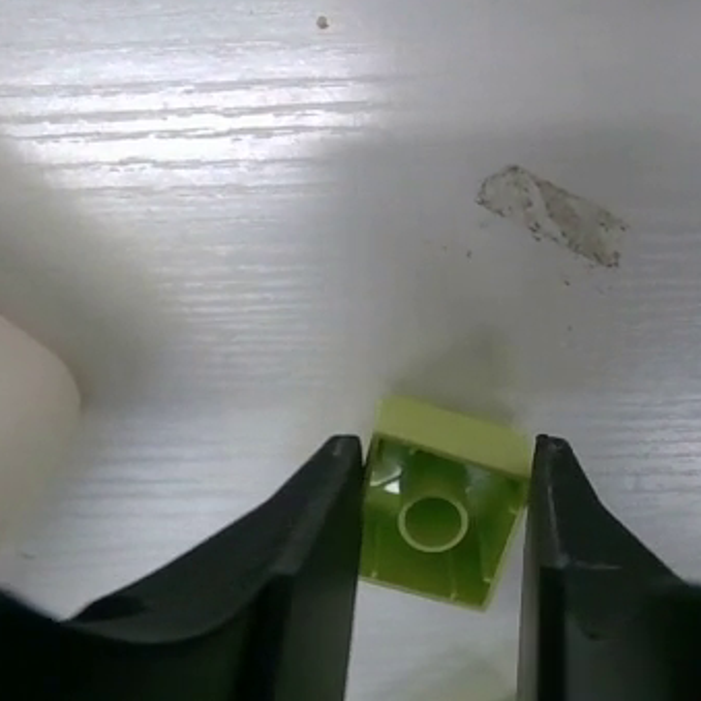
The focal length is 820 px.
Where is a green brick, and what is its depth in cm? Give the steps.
Location: (449, 474)
Opposite edges: (417, 594), (462, 416)
Span in pixels = sqrt((462 - 417)^2 + (594 - 416)^2) = 184 px
Physical span ≈ 3.5 cm
Depth = focal length * physical span / span in pixels = 820 * 3.5 / 184 = 15.6 cm
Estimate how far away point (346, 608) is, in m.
0.135
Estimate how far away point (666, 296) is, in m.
0.160
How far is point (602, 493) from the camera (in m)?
0.175
